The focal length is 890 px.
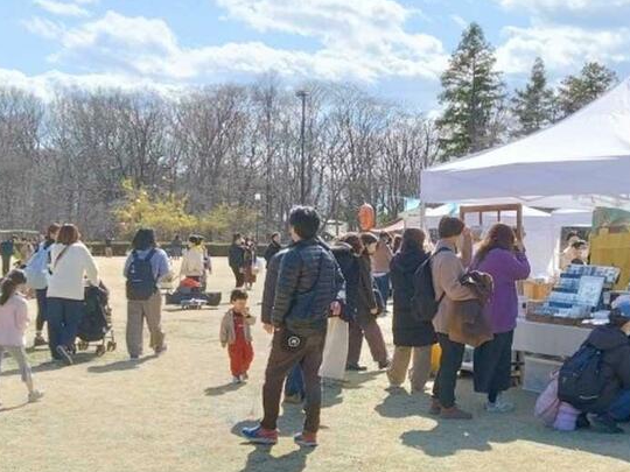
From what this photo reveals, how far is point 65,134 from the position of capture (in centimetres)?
7042

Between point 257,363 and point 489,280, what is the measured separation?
13.5 feet

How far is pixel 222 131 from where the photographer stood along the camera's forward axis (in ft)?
220

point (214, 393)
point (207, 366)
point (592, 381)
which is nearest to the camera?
point (592, 381)

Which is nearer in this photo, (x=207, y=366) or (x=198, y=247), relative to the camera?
(x=207, y=366)

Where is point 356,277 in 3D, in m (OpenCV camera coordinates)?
(0.41, 0.41, 8.75)

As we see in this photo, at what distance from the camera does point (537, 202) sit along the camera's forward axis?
10.5 metres

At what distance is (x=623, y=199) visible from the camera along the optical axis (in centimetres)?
1097

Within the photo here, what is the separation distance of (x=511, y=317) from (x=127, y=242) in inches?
1838

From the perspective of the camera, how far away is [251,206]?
63220 millimetres

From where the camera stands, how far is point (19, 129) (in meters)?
71.1

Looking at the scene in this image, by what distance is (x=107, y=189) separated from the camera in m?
68.7

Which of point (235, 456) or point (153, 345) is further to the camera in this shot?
point (153, 345)

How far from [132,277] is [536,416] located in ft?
17.4

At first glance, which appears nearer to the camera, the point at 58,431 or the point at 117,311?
the point at 58,431

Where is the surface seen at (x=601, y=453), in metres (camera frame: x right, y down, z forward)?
(2.02, 1.54, 6.15)

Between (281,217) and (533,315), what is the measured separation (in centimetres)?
5634

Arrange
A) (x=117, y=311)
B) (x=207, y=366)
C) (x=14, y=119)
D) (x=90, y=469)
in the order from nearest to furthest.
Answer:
(x=90, y=469) → (x=207, y=366) → (x=117, y=311) → (x=14, y=119)

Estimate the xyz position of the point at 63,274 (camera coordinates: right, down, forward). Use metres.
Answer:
(-2.82, 0.44, 10.25)

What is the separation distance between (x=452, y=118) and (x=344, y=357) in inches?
1802

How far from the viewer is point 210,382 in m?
9.07

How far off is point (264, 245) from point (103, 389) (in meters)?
45.0

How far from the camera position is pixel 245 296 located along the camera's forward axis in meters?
8.91
